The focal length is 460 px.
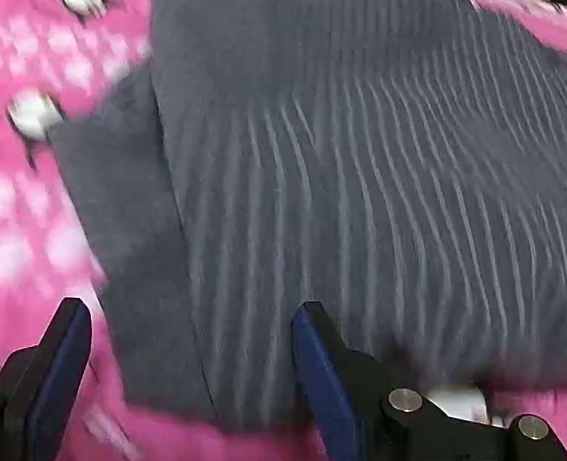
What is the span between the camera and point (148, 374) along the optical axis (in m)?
0.139

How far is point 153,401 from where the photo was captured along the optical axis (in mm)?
137

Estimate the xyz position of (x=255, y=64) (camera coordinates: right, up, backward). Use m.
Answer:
(-0.013, 0.089, -0.235)

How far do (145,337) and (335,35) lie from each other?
236 mm

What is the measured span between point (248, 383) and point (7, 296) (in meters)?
0.096

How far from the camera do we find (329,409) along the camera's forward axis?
9.1 cm

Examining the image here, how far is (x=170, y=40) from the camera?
217mm

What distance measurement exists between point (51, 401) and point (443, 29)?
0.317m

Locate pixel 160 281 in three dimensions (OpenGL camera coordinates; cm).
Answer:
(-4.3, -1.8, -15.7)

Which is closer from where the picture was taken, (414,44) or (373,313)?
(373,313)

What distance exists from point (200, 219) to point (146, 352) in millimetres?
48

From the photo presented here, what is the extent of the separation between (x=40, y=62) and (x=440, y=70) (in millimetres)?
254

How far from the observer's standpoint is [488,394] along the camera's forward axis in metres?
0.167

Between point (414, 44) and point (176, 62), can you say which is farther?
point (414, 44)

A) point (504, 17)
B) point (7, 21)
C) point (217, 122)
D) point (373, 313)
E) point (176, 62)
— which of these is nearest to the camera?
point (373, 313)

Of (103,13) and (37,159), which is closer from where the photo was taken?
(37,159)

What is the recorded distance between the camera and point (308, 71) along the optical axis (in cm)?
25.7

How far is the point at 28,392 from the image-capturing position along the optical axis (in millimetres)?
74

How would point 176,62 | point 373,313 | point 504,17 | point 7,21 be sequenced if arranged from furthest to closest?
point 504,17
point 7,21
point 176,62
point 373,313

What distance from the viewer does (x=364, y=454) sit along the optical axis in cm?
7.4

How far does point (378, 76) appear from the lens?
27.4cm

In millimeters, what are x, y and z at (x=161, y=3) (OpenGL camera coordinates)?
(-73, 143, -256)

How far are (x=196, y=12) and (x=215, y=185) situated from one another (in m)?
0.158
